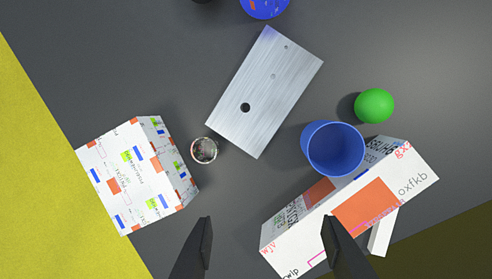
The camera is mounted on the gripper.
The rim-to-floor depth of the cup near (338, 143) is 7.2cm.
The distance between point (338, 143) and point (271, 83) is 11.6cm.
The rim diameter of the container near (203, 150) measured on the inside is 3.2cm.
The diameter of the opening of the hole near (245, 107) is 1.3cm.
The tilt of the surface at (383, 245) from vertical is 90°.
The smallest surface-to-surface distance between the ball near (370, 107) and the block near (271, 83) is 5.7cm.
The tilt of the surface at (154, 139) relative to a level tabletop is 90°.
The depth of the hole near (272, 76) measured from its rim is 0.4cm.
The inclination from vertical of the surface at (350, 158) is 0°.
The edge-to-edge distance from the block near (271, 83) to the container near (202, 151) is 1.1cm.
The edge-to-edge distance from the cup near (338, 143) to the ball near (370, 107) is 2.1cm.
